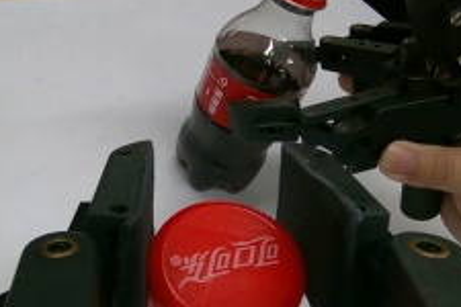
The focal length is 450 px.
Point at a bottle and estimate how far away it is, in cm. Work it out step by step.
Location: (261, 68)
Edges: (213, 46), (299, 97)
Span in pixels = sqrt((299 - 213)^2 + (97 - 46)^2) = 100 px
Physical span: about 5.7 cm
Distance = focal length * physical span / span in pixels = 450 * 5.7 / 100 = 25.6 cm
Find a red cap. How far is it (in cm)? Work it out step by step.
Location: (226, 269)
Edges: (150, 283), (304, 283)
Span in pixels = 304 - 150 = 154 px
Physical span: about 3.0 cm
Distance = focal length * physical span / span in pixels = 450 * 3.0 / 154 = 8.8 cm
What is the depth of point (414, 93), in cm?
22.1
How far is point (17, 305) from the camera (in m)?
0.06
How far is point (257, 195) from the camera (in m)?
0.33
